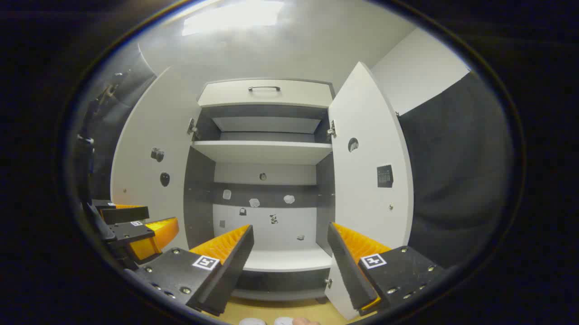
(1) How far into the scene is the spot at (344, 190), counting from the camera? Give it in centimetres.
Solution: Approx. 34.2 cm
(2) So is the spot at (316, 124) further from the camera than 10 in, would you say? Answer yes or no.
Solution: Yes
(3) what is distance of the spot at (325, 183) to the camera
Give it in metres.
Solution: Approx. 0.548 m
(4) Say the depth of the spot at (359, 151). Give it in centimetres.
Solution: Approx. 28.2 cm
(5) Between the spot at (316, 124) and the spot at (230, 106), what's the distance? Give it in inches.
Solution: Approx. 15.1 in
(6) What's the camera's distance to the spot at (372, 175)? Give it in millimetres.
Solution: Approx. 232 mm
